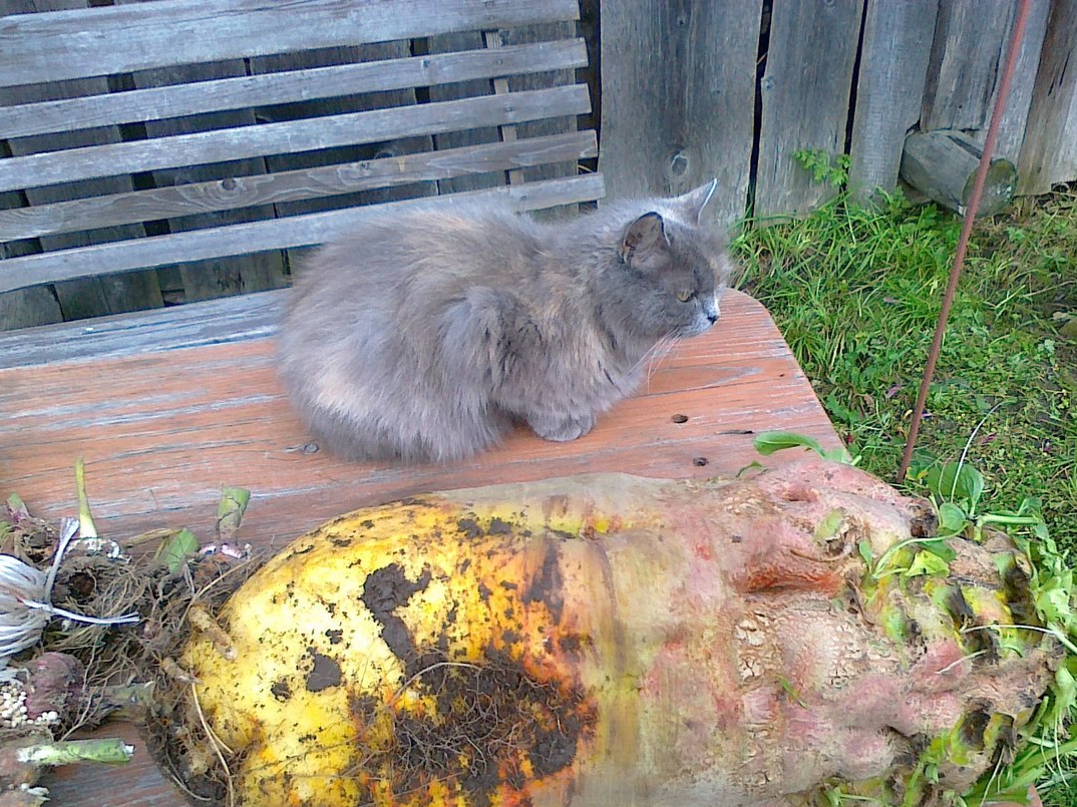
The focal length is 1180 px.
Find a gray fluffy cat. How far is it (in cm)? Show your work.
Position in the image: (492, 320)
Edges: (281, 374), (728, 262)
Size in pixels = √((728 − 281)² + (374 − 262)²) = 461 px
Actual size ≈ 36.0 cm
Depth = focal length × actual size / size in pixels = 1180 × 36.0 / 461 = 92.1 cm
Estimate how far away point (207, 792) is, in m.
0.61
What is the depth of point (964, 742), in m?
0.64
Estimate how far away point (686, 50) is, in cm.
132.4
